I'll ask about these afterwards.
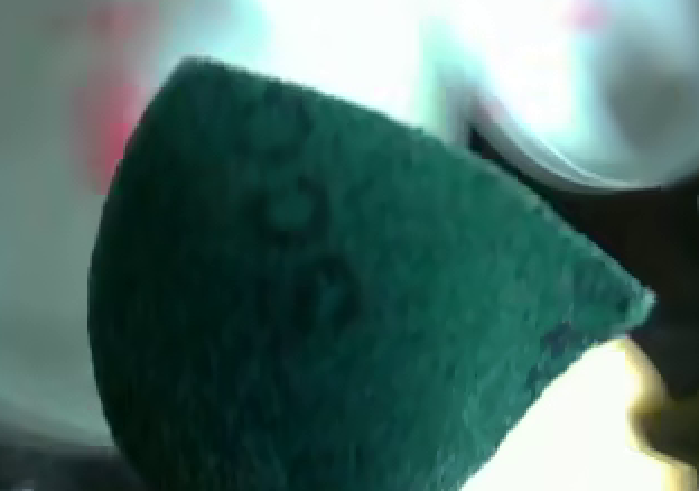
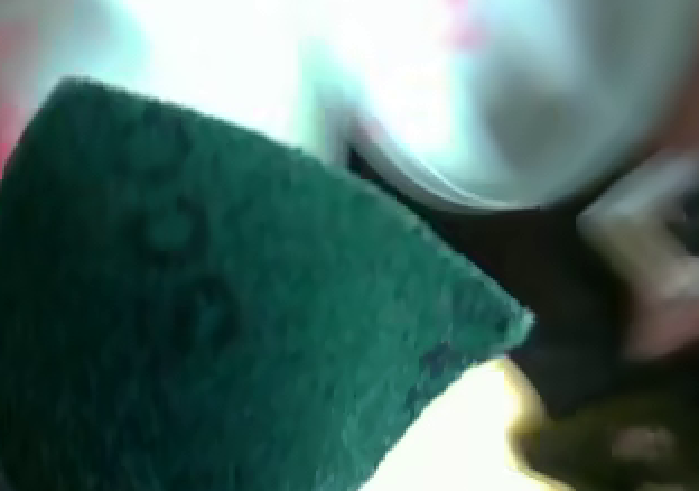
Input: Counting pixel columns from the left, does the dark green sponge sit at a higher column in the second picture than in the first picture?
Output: no
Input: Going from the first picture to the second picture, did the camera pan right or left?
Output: right
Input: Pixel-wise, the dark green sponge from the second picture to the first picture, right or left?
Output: right
